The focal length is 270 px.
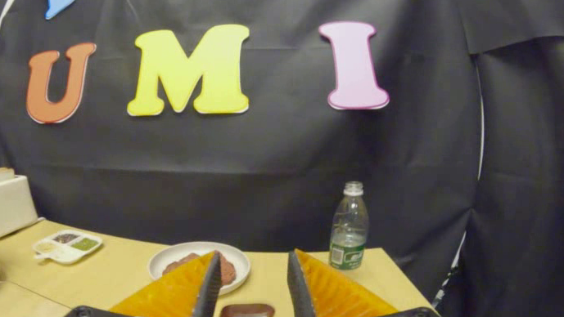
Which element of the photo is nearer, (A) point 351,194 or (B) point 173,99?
(A) point 351,194

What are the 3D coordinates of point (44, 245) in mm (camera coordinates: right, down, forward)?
(-559, 247, 401)

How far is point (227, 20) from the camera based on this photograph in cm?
65.6

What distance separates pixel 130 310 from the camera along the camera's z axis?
7.5 cm

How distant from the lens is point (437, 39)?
683 mm

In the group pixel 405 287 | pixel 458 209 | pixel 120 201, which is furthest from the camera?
pixel 458 209

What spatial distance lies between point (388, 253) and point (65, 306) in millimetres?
850

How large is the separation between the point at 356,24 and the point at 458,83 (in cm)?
40.1

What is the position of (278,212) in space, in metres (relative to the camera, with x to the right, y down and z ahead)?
(-0.007, 0.167, 0.699)

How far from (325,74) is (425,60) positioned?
1.147ft

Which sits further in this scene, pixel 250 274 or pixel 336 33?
pixel 336 33

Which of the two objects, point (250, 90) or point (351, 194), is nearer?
point (351, 194)

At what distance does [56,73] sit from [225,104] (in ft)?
2.02

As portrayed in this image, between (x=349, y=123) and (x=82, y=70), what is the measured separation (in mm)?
831

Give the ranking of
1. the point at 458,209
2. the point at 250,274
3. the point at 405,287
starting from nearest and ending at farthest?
the point at 405,287
the point at 250,274
the point at 458,209

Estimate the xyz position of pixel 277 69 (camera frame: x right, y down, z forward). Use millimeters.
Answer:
(-7, -270, 674)

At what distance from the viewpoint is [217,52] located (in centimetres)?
66.0

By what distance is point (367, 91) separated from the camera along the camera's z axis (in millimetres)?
676

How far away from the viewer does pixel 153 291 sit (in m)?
0.09

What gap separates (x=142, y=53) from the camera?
63.2cm

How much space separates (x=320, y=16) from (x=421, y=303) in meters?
0.83

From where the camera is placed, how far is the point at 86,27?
0.59m

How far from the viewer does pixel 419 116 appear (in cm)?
70.4
